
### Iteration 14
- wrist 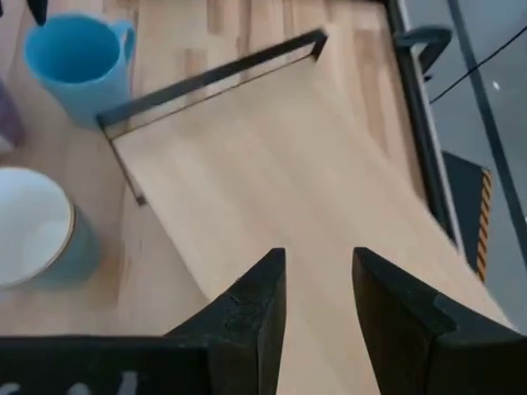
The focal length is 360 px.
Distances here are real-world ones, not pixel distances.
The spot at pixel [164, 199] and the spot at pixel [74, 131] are 9 inches apart.
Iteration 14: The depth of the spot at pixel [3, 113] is 14 inches.
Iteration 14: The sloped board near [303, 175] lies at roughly 12 inches from the camera.

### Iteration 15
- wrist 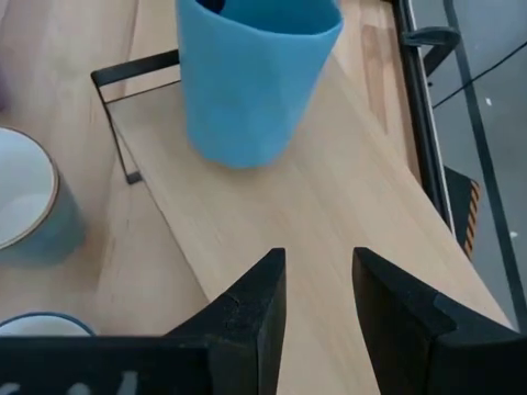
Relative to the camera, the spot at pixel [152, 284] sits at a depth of 14 inches.

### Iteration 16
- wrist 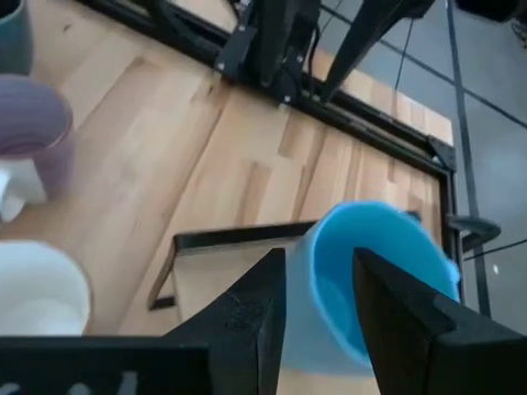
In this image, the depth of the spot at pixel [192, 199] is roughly 17 inches.
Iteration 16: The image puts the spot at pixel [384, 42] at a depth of 103 inches.
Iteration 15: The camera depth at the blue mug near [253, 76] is 7 inches.

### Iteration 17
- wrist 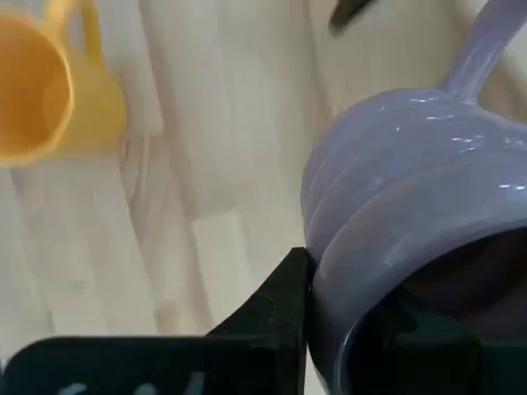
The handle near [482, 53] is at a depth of 5 inches.
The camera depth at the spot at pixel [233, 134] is 12 inches.

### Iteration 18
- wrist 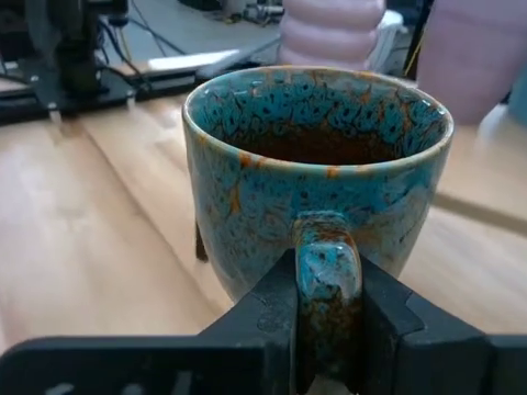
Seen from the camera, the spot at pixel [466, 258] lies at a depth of 15 inches.
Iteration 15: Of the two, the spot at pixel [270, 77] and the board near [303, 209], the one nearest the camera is the spot at pixel [270, 77].

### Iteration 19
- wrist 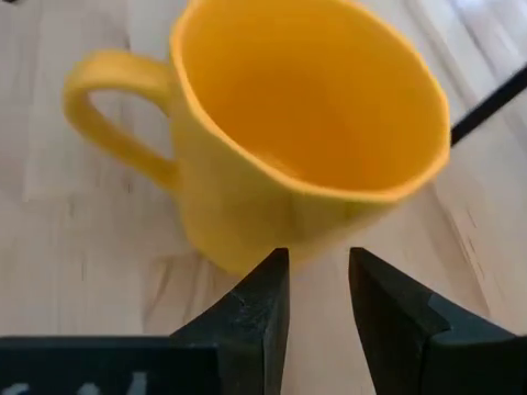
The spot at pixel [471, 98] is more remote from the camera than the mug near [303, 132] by 5 inches.
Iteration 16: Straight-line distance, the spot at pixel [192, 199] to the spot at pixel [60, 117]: 6 inches.
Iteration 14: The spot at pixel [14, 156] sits 16 inches from the camera.
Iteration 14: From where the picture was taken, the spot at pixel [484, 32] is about 76 inches away.
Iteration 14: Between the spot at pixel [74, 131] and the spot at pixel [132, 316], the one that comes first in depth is the spot at pixel [132, 316].
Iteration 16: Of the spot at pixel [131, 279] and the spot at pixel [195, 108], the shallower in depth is the spot at pixel [131, 279].
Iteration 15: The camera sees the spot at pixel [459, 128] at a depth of 67 inches.
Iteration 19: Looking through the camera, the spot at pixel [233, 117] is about 6 inches away.
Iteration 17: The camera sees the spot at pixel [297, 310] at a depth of 3 inches.
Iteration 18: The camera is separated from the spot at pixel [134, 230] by 15 inches.
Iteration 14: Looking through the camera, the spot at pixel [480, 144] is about 64 inches away.
